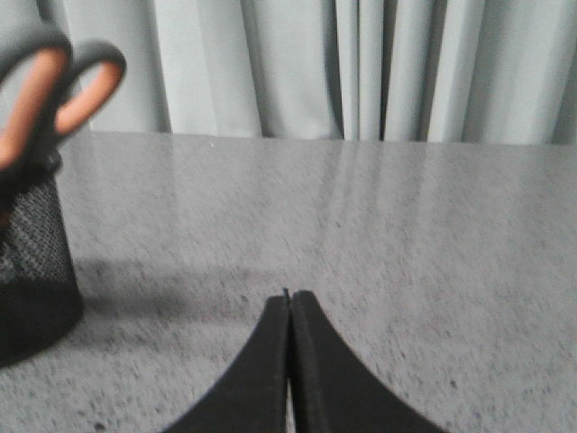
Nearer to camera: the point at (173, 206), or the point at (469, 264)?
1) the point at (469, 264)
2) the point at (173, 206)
1
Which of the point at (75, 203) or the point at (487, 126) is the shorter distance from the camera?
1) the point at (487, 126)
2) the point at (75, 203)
2
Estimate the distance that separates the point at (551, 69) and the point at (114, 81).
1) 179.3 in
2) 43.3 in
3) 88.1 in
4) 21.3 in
4
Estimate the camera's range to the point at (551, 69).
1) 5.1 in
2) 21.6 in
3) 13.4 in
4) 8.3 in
2
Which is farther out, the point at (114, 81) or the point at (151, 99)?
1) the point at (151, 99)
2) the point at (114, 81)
1
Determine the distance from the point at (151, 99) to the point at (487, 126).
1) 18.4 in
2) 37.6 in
1
